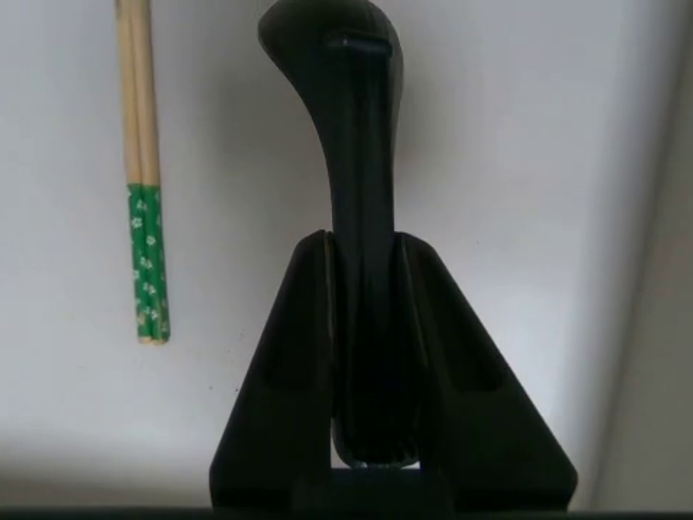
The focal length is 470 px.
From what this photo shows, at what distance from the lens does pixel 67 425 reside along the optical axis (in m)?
0.237

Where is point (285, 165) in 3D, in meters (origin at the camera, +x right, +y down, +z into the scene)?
(-0.028, -0.043, 0.212)

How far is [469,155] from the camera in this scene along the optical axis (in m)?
0.217

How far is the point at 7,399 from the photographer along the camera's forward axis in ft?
0.759

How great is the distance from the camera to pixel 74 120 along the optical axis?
0.681ft

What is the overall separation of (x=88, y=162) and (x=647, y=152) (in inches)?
10.07

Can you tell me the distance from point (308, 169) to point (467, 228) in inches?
3.13

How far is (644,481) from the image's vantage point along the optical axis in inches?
8.47

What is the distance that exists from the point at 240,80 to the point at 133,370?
150mm

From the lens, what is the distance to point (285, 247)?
0.221m

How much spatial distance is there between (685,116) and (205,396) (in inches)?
10.09

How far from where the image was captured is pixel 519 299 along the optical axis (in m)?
0.233

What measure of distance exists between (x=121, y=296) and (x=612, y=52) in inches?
9.91

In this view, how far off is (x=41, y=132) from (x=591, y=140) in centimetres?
25.0

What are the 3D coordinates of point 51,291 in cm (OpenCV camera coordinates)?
(-14.3, 1.5, 22.2)

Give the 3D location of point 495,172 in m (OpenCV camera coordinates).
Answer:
(0.069, -0.040, 0.219)

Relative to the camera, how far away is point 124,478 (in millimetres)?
243

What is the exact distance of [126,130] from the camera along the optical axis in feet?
0.674
